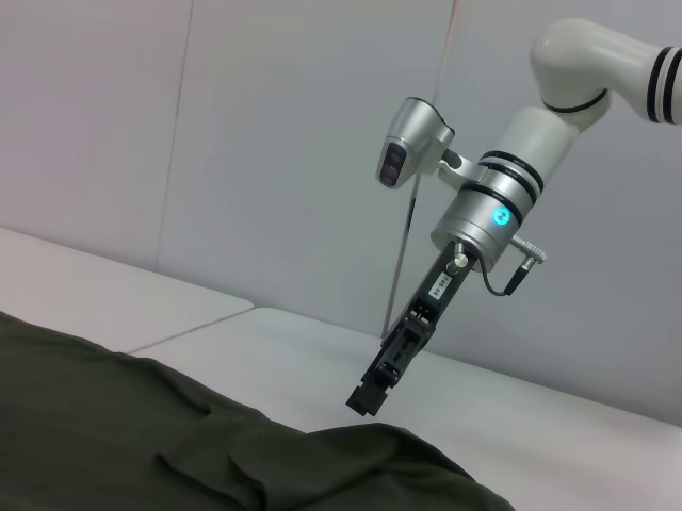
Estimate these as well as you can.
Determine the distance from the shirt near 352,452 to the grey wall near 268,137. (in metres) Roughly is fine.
0.51
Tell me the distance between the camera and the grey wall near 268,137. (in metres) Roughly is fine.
0.88
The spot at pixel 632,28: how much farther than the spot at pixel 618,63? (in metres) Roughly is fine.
0.23
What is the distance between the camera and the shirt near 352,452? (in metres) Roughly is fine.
0.48
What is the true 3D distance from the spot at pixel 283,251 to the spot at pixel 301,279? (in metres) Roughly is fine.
0.04
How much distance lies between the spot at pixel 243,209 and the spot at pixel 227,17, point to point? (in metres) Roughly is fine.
0.26
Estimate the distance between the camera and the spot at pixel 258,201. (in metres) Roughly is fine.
0.89
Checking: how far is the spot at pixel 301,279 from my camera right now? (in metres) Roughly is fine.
0.89
